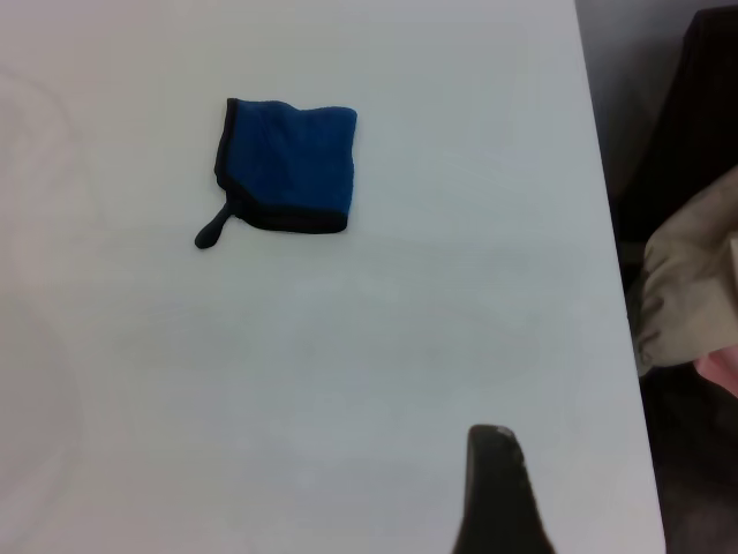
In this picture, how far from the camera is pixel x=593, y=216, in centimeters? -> 55.5
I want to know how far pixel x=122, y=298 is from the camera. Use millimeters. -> 509
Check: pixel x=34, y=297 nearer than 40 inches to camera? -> Yes.
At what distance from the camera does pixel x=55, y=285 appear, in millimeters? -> 512
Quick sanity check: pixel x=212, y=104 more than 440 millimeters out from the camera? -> Yes.
